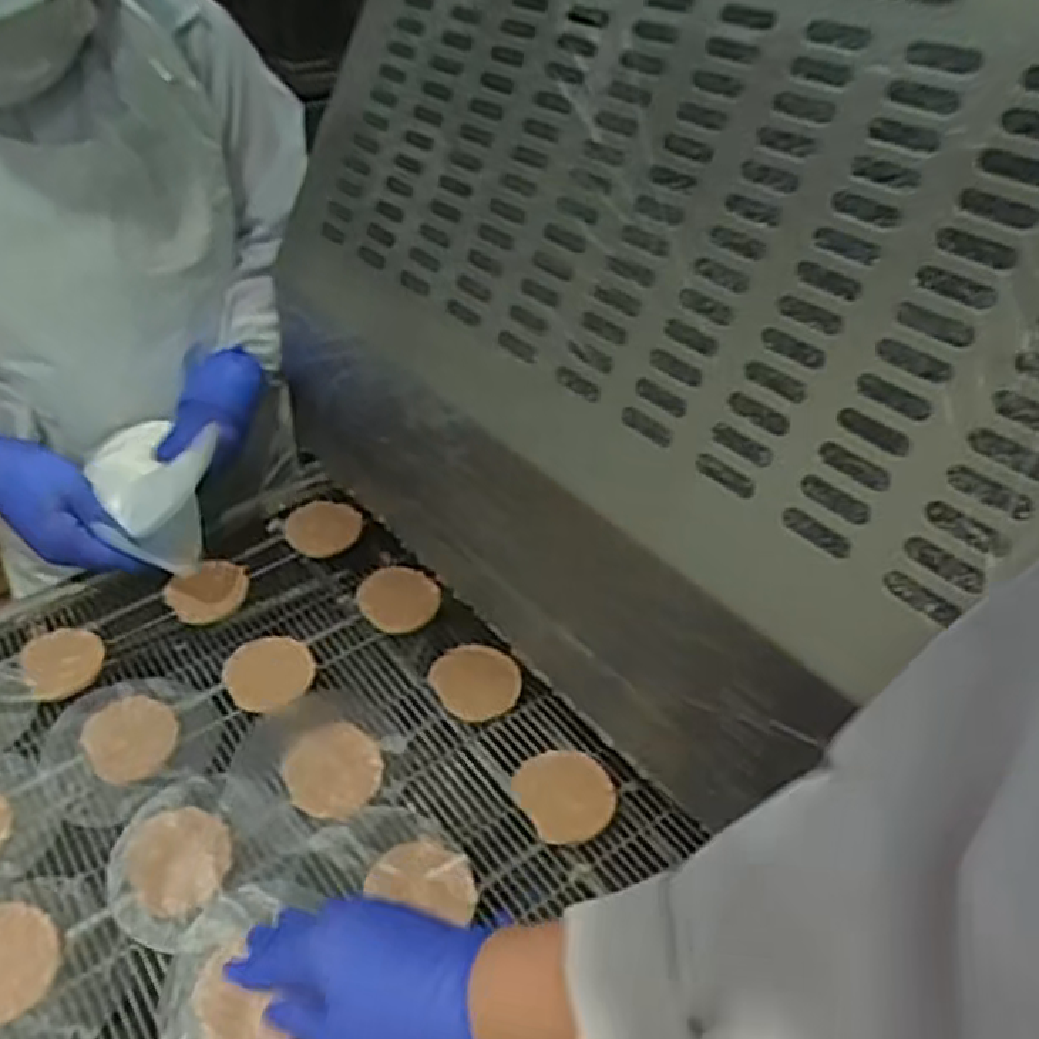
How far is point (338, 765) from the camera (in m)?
0.681
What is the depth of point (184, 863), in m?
0.636
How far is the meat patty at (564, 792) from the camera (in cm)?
66.6
